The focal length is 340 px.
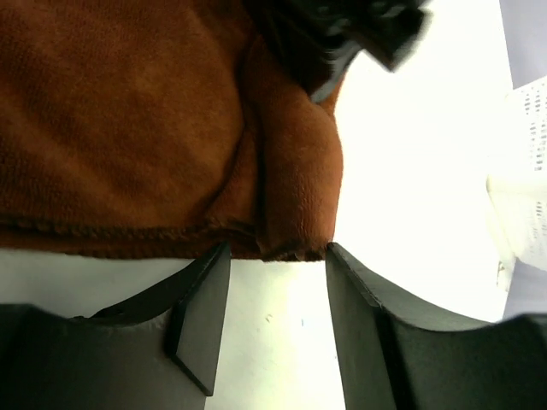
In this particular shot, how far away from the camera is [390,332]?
0.065 m

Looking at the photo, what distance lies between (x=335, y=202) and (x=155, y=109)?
0.282 ft

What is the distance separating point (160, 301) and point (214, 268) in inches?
1.23

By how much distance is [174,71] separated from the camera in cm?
13.2

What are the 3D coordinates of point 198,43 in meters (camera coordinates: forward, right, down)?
(0.137, -0.034, -0.068)

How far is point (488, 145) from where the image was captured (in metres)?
0.487

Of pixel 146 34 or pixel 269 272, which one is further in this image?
pixel 269 272

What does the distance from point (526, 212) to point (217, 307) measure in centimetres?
52.4

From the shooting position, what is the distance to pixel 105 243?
0.412 feet

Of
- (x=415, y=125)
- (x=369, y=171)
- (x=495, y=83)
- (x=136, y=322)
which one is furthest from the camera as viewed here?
(x=495, y=83)

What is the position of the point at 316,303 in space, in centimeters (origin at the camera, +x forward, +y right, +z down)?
(22.5, 2.4, 6.3)

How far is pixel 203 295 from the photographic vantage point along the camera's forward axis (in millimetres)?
98

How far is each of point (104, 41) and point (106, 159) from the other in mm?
40

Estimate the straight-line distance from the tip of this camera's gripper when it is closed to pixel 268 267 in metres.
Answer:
0.047

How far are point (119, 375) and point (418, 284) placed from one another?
331 mm

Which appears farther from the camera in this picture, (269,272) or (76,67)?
(269,272)

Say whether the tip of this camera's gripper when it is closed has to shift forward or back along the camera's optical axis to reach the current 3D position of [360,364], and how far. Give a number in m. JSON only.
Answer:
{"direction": "back", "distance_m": 0.063}

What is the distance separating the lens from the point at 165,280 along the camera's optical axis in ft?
0.324

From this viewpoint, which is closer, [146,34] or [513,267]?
[146,34]

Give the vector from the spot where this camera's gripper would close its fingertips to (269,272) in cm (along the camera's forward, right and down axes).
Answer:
(4.5, -0.5, 1.8)

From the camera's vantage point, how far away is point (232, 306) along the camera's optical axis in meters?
0.177

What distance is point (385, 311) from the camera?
0.077 meters

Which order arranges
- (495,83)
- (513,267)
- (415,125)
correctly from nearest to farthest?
(415,125) < (495,83) < (513,267)

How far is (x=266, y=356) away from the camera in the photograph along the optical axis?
0.640 feet

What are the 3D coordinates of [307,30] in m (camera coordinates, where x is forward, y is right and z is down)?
(0.101, 0.008, -0.055)

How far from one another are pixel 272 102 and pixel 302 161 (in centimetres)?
3.0

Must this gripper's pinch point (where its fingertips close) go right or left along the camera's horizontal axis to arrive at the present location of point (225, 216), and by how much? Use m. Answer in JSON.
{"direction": "left", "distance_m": 0.023}
